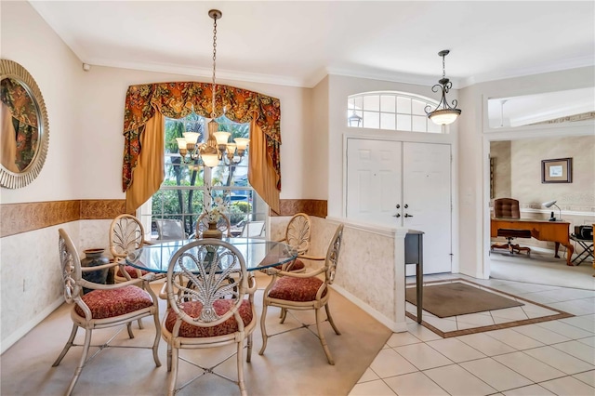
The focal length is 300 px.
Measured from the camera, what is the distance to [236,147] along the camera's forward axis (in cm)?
263

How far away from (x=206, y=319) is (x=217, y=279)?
0.22 m

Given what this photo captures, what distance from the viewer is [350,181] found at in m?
4.16

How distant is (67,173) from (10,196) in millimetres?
1103

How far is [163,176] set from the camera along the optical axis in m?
3.92

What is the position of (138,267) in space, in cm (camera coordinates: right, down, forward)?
(-105, 46, 199)

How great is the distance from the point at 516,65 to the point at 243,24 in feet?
11.7

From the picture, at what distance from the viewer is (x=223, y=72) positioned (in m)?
4.12

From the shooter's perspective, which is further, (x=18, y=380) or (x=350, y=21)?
(x=350, y=21)

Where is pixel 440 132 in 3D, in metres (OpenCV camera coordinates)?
(2.20, -1.01, 4.64)

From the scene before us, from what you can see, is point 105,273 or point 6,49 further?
point 105,273

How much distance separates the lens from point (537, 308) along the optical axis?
128 inches

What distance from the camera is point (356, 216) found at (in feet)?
13.7

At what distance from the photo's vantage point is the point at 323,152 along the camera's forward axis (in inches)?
165

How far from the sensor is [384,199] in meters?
4.34

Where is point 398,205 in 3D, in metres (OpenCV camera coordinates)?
(1.48, 0.12, 4.39)

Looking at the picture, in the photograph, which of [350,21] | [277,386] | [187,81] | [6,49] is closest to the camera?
[277,386]

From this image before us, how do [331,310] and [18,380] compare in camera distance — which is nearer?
[18,380]

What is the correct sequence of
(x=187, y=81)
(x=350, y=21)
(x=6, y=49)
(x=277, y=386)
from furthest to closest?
(x=187, y=81)
(x=350, y=21)
(x=6, y=49)
(x=277, y=386)

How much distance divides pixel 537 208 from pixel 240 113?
6.41 meters

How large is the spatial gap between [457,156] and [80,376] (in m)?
5.07

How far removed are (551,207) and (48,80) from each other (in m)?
8.33

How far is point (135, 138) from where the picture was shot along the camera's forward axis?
12.4ft
